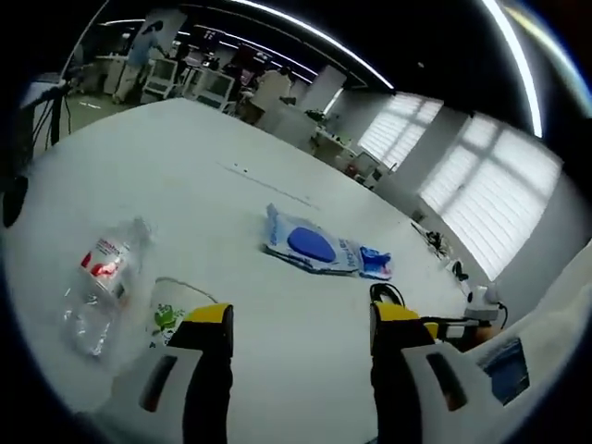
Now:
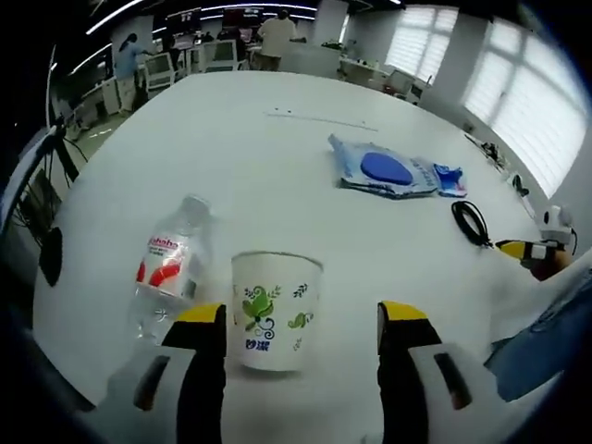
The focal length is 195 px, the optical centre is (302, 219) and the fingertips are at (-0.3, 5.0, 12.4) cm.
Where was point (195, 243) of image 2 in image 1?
[132, 257]
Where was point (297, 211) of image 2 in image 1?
[218, 261]
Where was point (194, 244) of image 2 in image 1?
[131, 257]
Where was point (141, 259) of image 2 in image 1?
[88, 250]
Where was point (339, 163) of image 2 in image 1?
[267, 230]
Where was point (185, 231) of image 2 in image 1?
[127, 244]
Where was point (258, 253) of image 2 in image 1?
[177, 282]
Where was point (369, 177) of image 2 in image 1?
[292, 249]
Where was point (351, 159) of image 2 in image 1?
[281, 230]
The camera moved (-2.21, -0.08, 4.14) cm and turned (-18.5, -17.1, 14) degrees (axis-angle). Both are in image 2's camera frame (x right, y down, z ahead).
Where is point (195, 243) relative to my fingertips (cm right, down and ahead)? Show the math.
Match in image 1: (132, 257)
Lens distortion: too large to triangulate
Depth ≈ 14.1 cm
Right of the camera ≈ -8.7 cm
Down from the camera ≈ 2.0 cm
From the fingertips = (right, down, depth) − fingertips = (-8.7, 2.0, 14.1) − (-0.3, 5.0, 12.4) = (-8.4, -3.0, 1.7) cm
If I closed now, would that point be between the fingertips? no
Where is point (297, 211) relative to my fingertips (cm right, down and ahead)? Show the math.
Match in image 1: (218, 261)
Lens distortion: too large to triangulate
Depth ≈ 23.7 cm
Right of the camera = (x − centre x) × depth ÷ focal length = (297 − 302) × 23.7 ÷ 195 = -0.6 cm
Down from the camera = (y − centre y) × depth ÷ focal length = (211 − 219) × 23.7 ÷ 195 = -1.0 cm
From the fingertips = (right, down, depth) − fingertips = (-0.6, -1.0, 23.7) − (-0.3, 5.0, 12.4) = (-0.3, -6.0, 11.3) cm
If I closed now, would that point be between the fingertips? no
